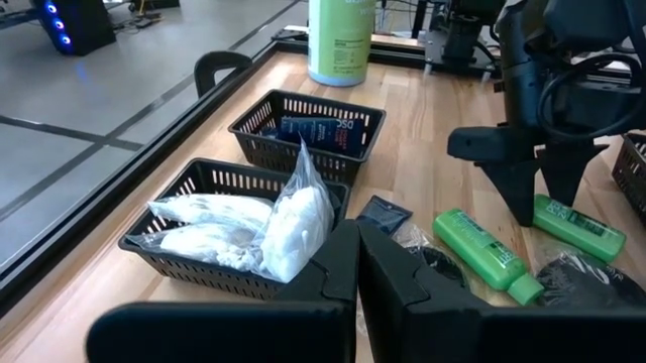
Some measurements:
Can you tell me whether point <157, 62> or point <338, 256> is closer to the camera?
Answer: Point <338, 256>
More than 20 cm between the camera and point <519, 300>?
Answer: Yes
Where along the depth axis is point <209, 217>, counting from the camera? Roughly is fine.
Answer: About 24 cm
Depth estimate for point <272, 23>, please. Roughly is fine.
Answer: About 379 cm
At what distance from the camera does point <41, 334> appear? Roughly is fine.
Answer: About 23 cm
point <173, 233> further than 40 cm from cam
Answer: No
